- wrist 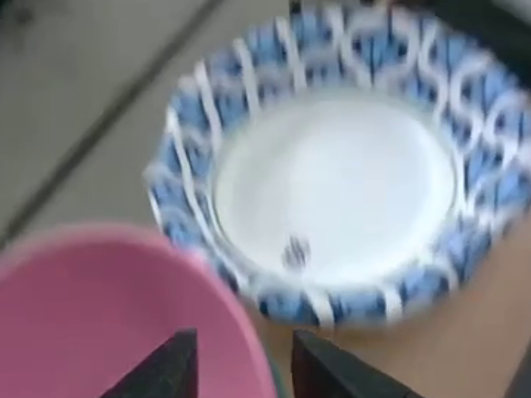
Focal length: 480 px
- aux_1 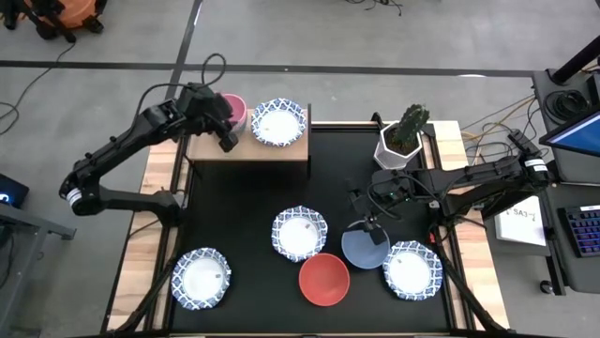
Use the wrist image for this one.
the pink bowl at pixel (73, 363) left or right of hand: left
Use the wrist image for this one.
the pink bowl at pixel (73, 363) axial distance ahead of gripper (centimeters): 8.5
